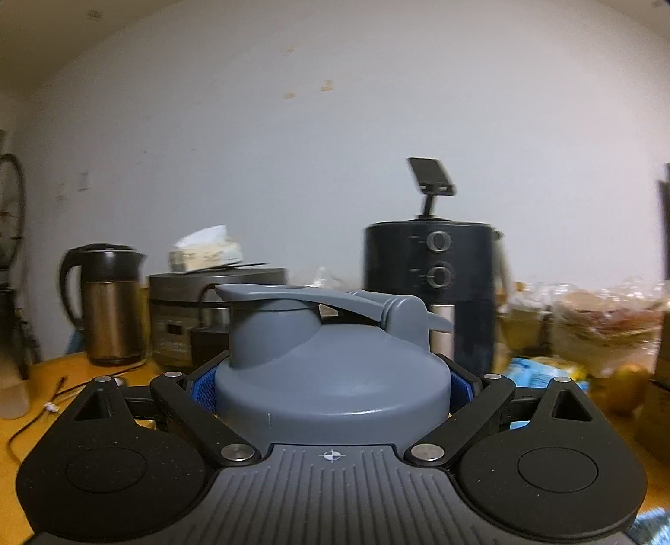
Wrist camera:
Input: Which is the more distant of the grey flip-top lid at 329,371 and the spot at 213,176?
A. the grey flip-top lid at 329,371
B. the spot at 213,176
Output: B. the spot at 213,176
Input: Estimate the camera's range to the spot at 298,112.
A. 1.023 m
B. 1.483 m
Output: A. 1.023 m
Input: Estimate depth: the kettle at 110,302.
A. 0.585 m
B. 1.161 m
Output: A. 0.585 m
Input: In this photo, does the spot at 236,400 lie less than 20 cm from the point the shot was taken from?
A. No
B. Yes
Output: B. Yes
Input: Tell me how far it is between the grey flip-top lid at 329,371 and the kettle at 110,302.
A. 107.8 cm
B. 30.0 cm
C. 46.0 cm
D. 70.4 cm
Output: D. 70.4 cm
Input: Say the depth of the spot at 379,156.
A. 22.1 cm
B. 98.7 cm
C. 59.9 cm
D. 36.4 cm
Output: B. 98.7 cm
